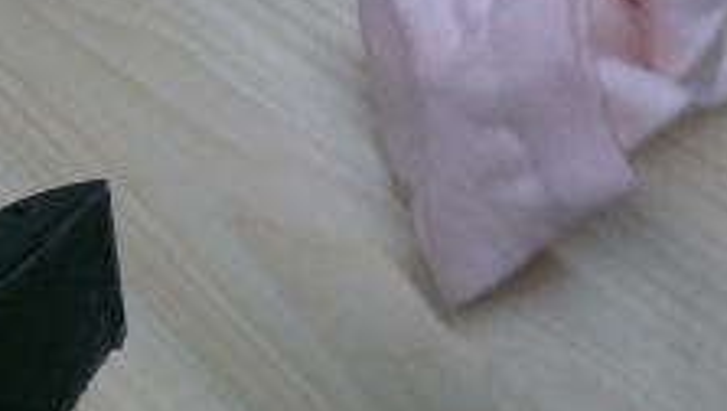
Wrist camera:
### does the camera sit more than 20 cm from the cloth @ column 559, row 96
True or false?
False

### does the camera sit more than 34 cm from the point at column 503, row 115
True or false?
False

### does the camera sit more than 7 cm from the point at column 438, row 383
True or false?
True

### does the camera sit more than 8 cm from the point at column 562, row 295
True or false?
True

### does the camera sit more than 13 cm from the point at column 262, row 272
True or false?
True

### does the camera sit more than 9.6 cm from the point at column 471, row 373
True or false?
True

